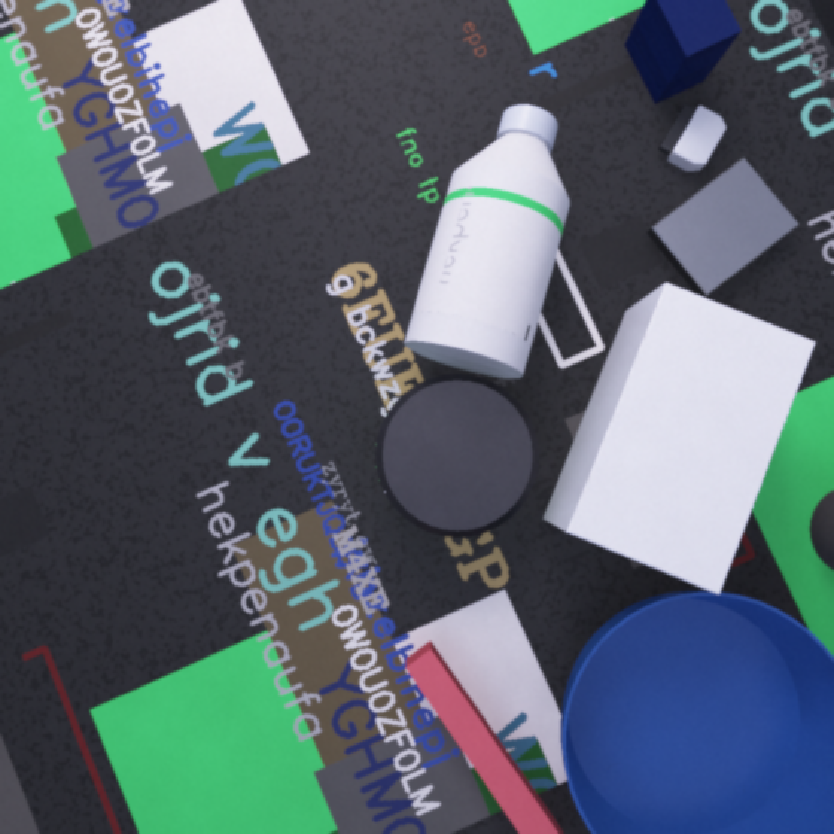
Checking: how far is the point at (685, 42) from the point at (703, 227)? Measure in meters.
0.094
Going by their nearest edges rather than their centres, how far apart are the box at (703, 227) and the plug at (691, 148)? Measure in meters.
0.010
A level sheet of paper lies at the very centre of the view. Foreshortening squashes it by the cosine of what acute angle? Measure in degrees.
4
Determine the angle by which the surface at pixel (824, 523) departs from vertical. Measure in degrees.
7
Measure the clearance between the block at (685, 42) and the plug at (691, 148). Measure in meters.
0.009
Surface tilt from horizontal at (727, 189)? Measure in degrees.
0
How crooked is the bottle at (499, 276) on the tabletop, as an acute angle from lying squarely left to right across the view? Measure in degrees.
74
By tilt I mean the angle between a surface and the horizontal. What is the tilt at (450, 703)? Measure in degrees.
0
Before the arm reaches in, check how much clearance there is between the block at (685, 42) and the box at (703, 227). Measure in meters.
0.053
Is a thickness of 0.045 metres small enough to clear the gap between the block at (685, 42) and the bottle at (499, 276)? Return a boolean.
true
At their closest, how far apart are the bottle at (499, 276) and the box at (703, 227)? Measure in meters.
0.055
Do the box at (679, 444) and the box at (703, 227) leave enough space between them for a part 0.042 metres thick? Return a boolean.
false
